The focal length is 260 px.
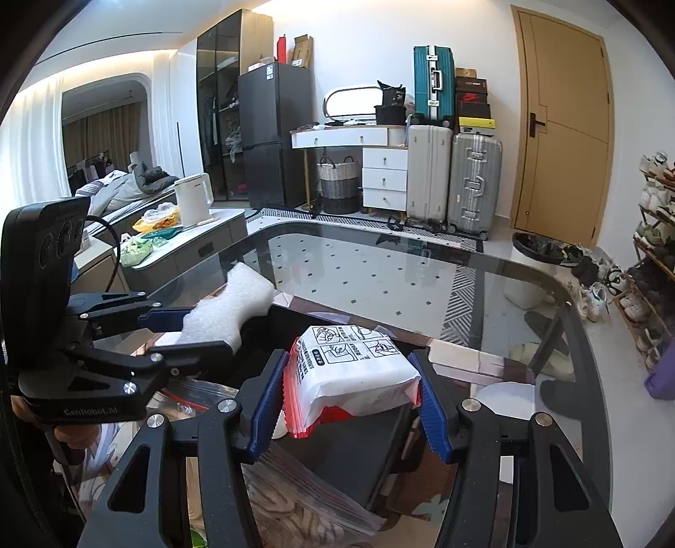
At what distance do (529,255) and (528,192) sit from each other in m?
1.355

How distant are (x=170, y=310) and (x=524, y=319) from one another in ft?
1.333

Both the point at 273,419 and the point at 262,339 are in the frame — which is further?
the point at 262,339

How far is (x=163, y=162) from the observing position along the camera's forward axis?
8.073ft

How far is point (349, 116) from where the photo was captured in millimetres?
1901

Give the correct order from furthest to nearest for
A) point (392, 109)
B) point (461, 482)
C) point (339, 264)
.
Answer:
point (392, 109)
point (339, 264)
point (461, 482)

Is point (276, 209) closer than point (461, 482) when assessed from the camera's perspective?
No

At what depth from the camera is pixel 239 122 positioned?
2042 mm

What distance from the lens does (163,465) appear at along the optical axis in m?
0.044

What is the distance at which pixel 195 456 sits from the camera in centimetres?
6.0

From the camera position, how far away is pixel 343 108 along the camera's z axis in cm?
189.2

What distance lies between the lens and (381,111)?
153.4 cm

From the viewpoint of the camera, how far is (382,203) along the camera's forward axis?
1.895 meters

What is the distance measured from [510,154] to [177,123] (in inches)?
146.25

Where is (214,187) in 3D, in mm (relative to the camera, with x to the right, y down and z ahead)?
(-1628, -1253, 2609)

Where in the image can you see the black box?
[350, 460]

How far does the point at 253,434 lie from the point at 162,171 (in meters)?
2.254

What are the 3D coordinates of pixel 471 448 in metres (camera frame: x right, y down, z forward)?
(0.034, 0.044, 0.057)
